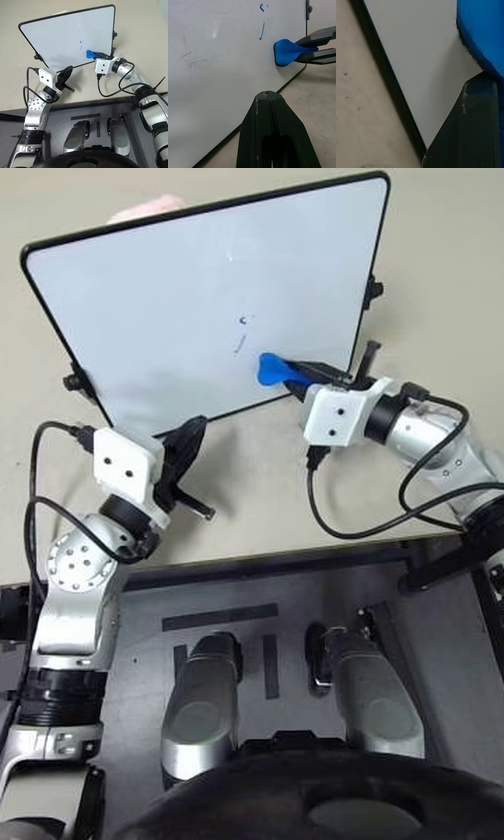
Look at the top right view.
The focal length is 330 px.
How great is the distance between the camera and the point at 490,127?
6.9cm

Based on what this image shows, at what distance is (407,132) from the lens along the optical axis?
15.0 centimetres

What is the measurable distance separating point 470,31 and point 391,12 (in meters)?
0.051

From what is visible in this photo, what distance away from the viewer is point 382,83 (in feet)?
0.492

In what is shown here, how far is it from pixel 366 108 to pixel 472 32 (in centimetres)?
6.3

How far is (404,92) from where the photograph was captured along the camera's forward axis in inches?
5.55

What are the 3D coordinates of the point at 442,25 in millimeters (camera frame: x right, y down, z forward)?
(9, -22, 128)

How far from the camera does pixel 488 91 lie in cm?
8.0

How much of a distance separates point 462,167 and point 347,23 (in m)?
0.103

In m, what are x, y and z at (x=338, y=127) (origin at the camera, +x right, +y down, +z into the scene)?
(-0.029, 0.015, 0.131)

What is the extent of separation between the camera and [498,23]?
9.9cm

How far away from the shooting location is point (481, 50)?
0.091 meters

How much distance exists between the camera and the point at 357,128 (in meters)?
0.136

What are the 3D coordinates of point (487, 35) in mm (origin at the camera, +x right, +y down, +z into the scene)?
(20, -14, 96)

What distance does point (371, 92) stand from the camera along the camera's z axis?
145 millimetres
